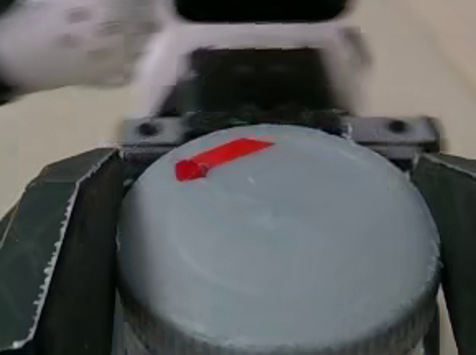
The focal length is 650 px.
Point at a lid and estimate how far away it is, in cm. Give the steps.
Position in the image: (277, 262)
Edges: (119, 263), (438, 263)
Size in the image = 438 − 119 = 319 px
Physical size ≈ 4.2 cm
Distance from the camera = focal length × physical size / size in the image = 650 × 4.2 / 319 = 8.6 cm
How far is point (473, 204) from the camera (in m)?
0.083
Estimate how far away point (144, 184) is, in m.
0.098
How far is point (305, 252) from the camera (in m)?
0.086
